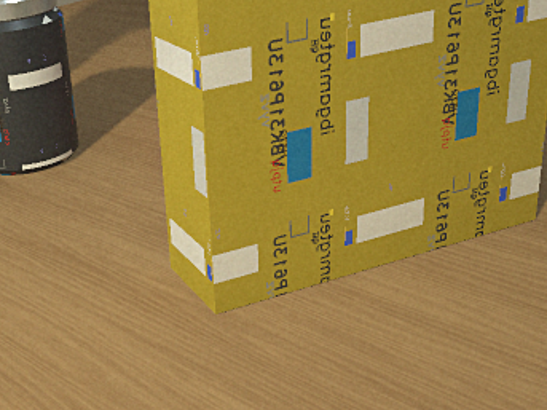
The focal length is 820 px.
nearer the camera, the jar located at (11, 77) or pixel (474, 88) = Pixel (474, 88)
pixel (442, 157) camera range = 44.2 cm
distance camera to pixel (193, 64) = 35.7 cm
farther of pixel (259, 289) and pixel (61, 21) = Pixel (61, 21)
